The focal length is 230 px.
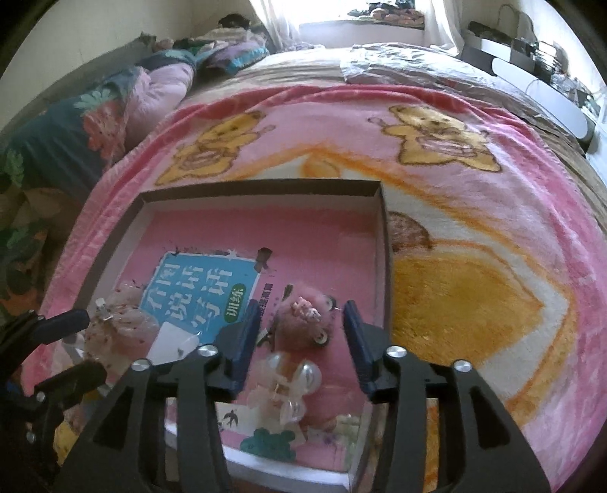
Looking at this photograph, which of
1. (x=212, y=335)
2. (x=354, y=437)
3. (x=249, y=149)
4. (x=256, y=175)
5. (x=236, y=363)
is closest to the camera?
(x=236, y=363)

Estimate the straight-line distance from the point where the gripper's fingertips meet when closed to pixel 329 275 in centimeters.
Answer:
5.8

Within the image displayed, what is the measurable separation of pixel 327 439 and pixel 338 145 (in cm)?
31.7

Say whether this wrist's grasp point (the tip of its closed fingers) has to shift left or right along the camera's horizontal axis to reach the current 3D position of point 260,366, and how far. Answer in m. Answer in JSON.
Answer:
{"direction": "left", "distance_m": 0.030}

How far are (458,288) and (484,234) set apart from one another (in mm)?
72

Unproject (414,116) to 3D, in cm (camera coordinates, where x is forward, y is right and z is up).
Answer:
(31.8, 19.4, 22.8)

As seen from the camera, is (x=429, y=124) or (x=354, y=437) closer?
(x=354, y=437)

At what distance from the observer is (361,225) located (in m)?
0.203

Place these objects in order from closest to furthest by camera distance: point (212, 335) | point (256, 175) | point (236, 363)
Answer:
1. point (236, 363)
2. point (212, 335)
3. point (256, 175)

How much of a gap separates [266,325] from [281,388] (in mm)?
56

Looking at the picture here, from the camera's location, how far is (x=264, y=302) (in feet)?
0.577

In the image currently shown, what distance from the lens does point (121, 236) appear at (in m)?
0.232

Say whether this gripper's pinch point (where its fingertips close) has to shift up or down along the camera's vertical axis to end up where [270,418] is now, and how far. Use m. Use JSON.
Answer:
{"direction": "down", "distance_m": 0.076}

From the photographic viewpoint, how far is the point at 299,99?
0.412 metres

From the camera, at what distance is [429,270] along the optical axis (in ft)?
0.555

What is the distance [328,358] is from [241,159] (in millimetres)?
285

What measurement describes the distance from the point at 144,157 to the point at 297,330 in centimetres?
50.8

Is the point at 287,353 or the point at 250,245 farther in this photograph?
the point at 250,245

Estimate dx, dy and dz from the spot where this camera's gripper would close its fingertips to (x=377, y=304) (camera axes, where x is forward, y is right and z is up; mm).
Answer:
(21, 51, -1)

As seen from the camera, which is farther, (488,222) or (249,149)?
(249,149)

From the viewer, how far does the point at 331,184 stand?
7.94 inches

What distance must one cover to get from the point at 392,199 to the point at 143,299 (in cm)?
27.4

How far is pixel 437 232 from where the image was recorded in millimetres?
188

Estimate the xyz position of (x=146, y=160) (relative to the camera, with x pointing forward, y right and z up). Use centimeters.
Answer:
(40.5, -34.2, 19.6)

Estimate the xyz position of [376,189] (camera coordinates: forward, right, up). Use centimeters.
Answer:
(19.0, 6.6, 5.2)

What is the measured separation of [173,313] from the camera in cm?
18.1

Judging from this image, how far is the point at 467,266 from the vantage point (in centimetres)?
16.2
